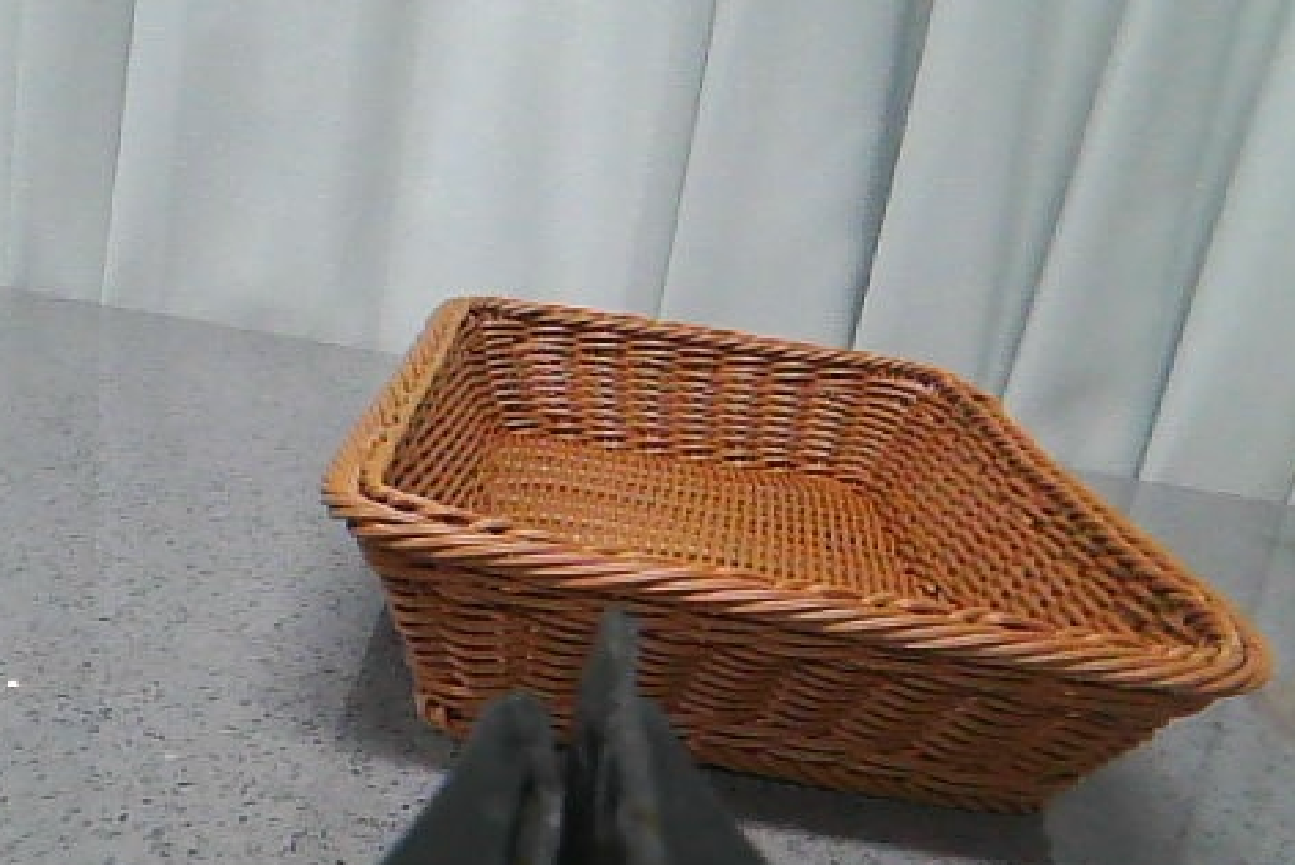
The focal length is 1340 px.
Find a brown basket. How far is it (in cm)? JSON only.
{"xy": [799, 660], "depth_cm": 32.4}
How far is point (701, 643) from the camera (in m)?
0.323
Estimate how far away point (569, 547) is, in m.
0.312
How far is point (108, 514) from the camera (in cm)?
47.2
